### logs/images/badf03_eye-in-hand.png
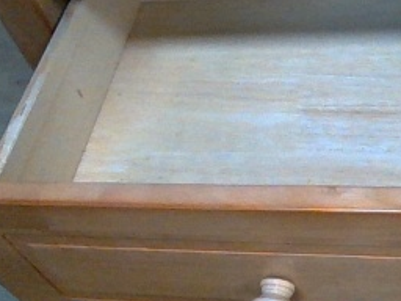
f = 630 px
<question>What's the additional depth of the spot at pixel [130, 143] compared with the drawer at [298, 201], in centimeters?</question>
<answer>Approximately 20.0 cm.</answer>
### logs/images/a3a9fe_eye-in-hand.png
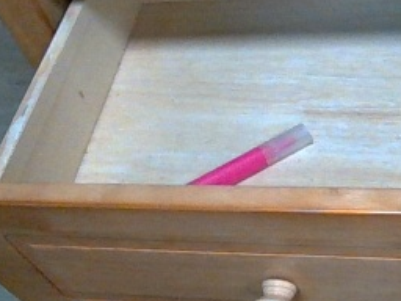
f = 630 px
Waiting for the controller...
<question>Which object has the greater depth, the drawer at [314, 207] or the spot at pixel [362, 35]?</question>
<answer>The spot at pixel [362, 35].</answer>
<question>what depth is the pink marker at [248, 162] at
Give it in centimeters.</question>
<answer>Approximately 42.7 cm.</answer>
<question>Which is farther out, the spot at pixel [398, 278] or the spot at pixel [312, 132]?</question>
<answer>The spot at pixel [312, 132].</answer>
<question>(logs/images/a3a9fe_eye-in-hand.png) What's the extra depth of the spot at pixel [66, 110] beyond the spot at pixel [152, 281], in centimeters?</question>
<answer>Approximately 8.9 cm.</answer>
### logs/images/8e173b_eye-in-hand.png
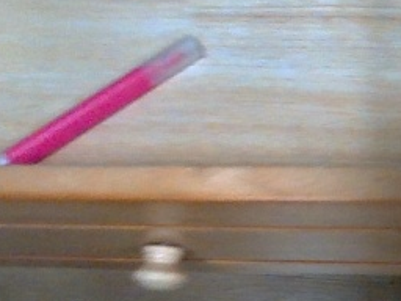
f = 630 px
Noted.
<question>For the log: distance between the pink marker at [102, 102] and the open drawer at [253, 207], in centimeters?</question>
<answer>Approximately 16.1 cm.</answer>
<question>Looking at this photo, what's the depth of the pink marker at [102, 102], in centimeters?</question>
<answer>Approximately 37.1 cm.</answer>
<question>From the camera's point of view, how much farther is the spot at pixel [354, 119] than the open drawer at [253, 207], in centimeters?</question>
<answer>Approximately 10.7 cm.</answer>
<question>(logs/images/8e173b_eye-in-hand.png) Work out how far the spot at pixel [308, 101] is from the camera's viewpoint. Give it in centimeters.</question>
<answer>Approximately 35.5 cm.</answer>
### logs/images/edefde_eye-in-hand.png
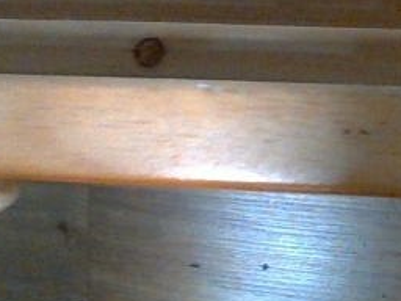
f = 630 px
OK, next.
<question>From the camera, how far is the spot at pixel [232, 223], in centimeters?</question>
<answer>Approximately 50.2 cm.</answer>
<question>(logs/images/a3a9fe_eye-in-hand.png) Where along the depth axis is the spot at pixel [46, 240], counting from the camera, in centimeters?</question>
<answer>Approximately 35.3 cm.</answer>
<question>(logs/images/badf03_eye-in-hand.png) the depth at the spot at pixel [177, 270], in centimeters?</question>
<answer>Approximately 34.8 cm.</answer>
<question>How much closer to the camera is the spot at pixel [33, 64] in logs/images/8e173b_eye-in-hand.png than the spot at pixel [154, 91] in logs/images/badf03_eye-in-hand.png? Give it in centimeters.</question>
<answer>9.8 cm.</answer>
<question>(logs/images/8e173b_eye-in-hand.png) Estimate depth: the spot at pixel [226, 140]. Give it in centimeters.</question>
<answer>Approximately 35.7 cm.</answer>
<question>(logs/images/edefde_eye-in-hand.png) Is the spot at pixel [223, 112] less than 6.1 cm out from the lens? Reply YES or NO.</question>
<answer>NO.</answer>
